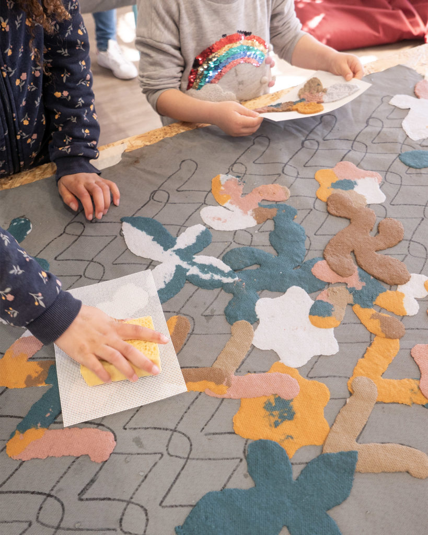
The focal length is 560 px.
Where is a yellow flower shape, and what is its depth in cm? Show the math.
Position in the image: (286, 415)
Edge pixels: (233, 424), (326, 404)
Size in the image = sqrt((326 - 233)^2 + (424 - 404)^2) = 95 px
Physical size: about 11.4 cm
Distance = focal length * physical size / size in the image = 560 * 11.4 / 95 = 67.2 cm
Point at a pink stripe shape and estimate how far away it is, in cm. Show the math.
Position in the image: (71, 444)
Edge pixels: (13, 456), (115, 441)
Size in the image = sqrt((115 - 13)^2 + (456 - 441)^2) = 103 px
Physical size: about 12.0 cm
Distance = focal length * physical size / size in the image = 560 * 12.0 / 103 = 65.2 cm
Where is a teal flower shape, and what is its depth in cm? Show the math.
Position in the image: (270, 266)
Edge pixels: (226, 318), (302, 227)
Size in the image = sqrt((302 - 226)^2 + (318 - 227)^2) = 119 px
Physical size: about 17.3 cm
Distance = focal length * physical size / size in the image = 560 * 17.3 / 119 = 81.4 cm
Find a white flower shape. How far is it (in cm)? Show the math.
Position in the image: (292, 329)
Edge pixels: (259, 300), (334, 353)
Size in the image = sqrt((334 - 259)^2 + (353 - 300)^2) = 92 px
Physical size: about 12.2 cm
Distance = focal length * physical size / size in the image = 560 * 12.2 / 92 = 74.3 cm
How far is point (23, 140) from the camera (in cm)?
92.8
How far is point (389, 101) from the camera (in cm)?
107.7
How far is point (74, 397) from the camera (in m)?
0.68
